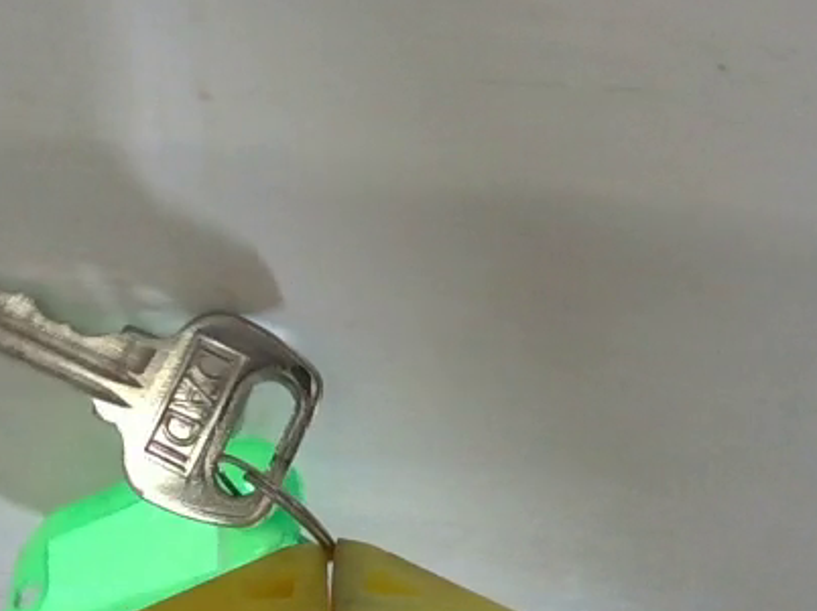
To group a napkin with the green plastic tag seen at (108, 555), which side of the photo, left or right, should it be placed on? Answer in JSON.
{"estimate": "left"}
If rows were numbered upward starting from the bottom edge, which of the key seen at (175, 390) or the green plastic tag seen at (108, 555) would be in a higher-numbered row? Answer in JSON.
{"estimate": "the key"}
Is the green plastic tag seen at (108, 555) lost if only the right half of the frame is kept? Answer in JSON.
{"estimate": "yes"}
